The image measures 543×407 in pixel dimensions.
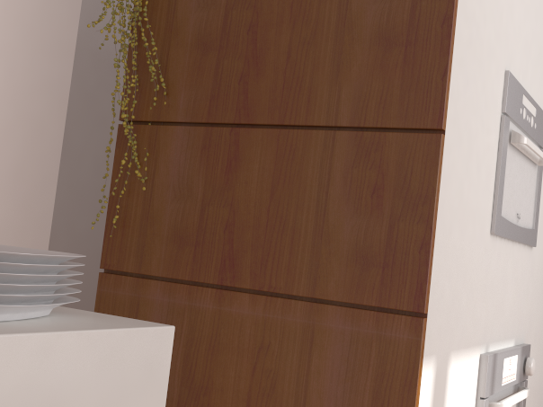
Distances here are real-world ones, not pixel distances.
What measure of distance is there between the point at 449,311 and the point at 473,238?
0.23 meters

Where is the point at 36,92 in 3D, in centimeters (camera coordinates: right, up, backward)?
(-138, 65, -471)

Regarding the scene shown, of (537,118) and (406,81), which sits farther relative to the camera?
(537,118)

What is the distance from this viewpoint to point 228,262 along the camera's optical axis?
194 centimetres

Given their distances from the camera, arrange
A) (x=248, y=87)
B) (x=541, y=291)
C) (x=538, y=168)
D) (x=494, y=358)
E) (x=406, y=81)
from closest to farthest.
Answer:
(x=406, y=81)
(x=248, y=87)
(x=494, y=358)
(x=538, y=168)
(x=541, y=291)

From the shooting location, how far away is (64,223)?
4629mm

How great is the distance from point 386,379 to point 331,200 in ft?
1.37

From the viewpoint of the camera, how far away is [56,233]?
4578 millimetres

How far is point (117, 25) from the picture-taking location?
4.90 meters

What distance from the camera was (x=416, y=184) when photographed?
174cm

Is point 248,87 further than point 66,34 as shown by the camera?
No

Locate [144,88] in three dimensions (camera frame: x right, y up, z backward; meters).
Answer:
(-0.34, 0.31, -2.13)

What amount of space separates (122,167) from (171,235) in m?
0.22

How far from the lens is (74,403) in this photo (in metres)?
0.81

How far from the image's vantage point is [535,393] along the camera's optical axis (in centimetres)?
291

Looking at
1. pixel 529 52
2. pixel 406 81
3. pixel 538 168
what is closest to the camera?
pixel 406 81

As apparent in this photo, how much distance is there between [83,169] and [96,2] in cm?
99

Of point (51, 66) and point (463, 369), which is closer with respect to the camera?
point (463, 369)

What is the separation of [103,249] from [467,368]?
100cm

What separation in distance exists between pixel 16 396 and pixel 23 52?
4375 mm

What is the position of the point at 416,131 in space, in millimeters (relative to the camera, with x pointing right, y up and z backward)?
(324, 161, -1769)

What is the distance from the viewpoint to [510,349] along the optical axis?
2369 mm

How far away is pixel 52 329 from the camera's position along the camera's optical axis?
0.80m
